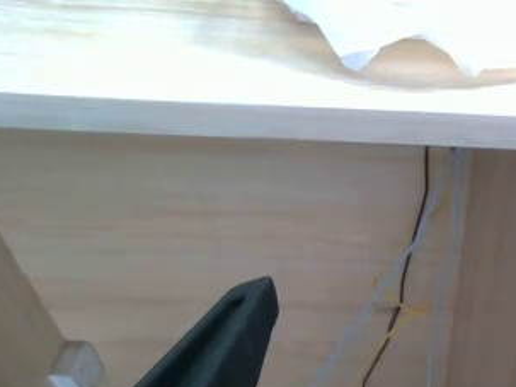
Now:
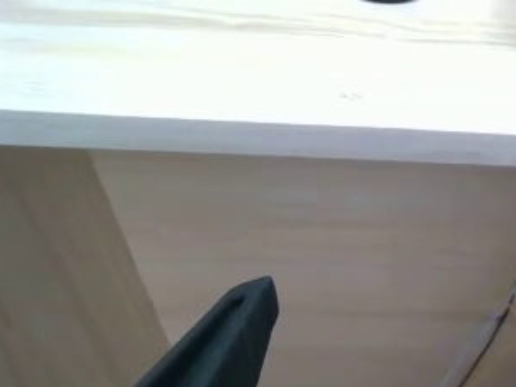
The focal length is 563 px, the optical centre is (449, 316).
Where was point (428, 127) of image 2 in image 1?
[4, 93]
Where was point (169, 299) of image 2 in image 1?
[52, 291]
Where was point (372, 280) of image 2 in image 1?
[252, 271]
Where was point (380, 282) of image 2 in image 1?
[261, 273]
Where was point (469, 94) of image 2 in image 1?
[78, 62]
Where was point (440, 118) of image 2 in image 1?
[25, 85]
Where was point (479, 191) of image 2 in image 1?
[341, 179]
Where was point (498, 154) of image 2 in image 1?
[94, 122]
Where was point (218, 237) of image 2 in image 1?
[88, 229]
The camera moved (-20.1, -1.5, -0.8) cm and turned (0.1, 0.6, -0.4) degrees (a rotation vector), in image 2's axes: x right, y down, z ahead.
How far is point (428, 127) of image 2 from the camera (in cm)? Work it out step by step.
Same point in image 1: (4, 93)
Lens distortion: small
Corrected for the turn = (4, 93) rotated by (-0.1, -0.6, 0.4) degrees = (-4, 89)
Parallax in x = -4 - 428 = -432 px
Pixels from centre = -4 - 449 = -453 px
Depth = (focal length * move right - pixels from centre * move ahead) / parallax = (563 * (-20.1) - (-453) * (-0.8)) / (-432) = (-11316.3 - 362.4) / (-432) = -11678.7 / (-432) = 27.0 cm
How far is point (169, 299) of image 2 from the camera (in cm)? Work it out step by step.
Same point in image 1: (52, 291)
Lens distortion: small
Corrected for the turn = (52, 291) rotated by (-0.1, -0.6, 0.4) degrees = (43, 289)
Parallax in x = 43 - 169 = -126 px
Pixels from centre = 43 - 449 = -406 px
Depth = (focal length * move right - pixels from centre * move ahead) / parallax = (563 * (-20.1) - (-406) * (-0.8)) / (-126) = (-11316.3 - 324.8) / (-126) = -11641.1 / (-126) = 92.4 cm
